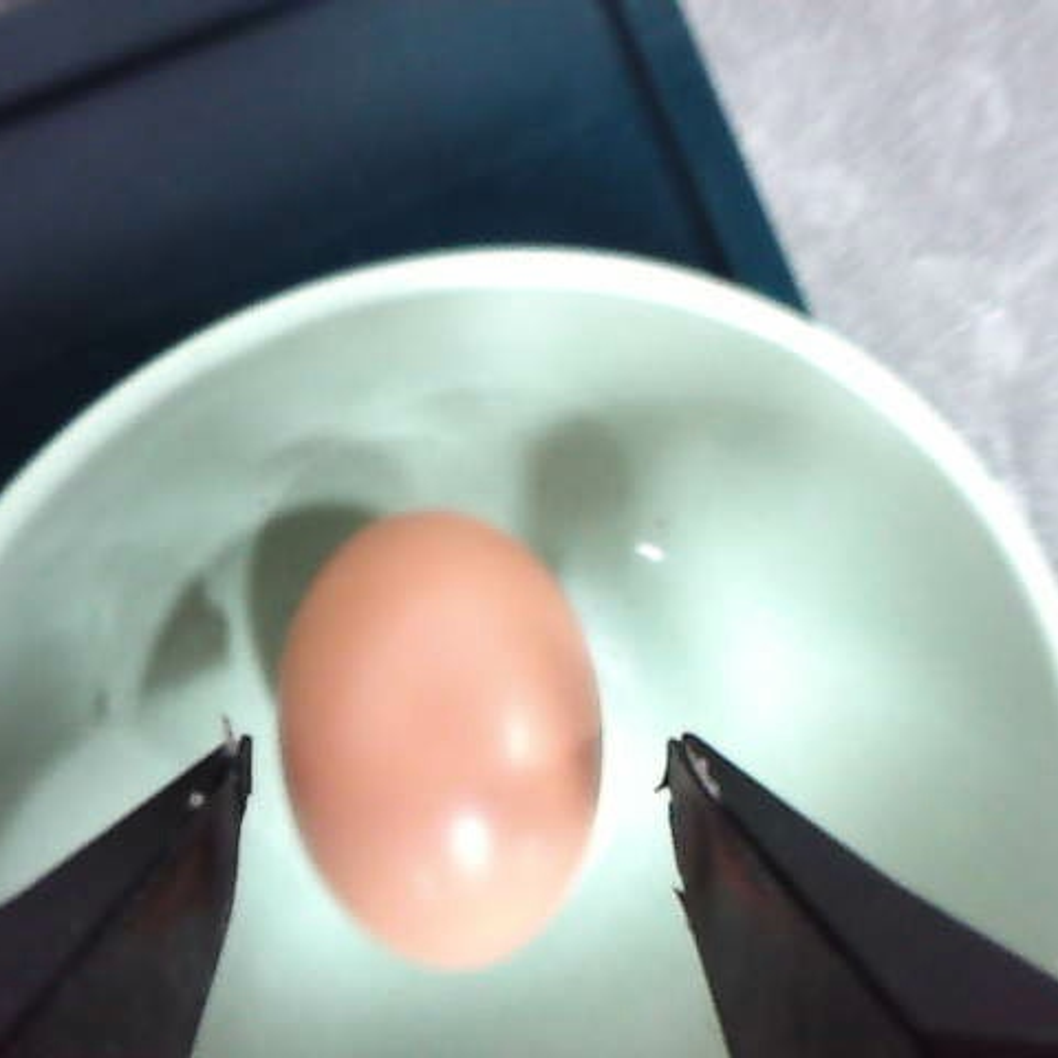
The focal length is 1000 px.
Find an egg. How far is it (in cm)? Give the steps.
Location: (437, 688)
Endpoints: (416, 515), (467, 966)
Apparent span = sqrt((467 - 416)^2 + (966 - 515)^2) = 454 px
Real span ≈ 5.8 cm
Distance from the camera = focal length * real span / apparent span = 1000 * 5.8 / 454 = 12.8 cm
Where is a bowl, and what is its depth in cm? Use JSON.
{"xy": [805, 585], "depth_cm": 13.7}
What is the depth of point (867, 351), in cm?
17.7
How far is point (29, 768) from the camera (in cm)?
12.0
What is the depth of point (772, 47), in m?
0.171
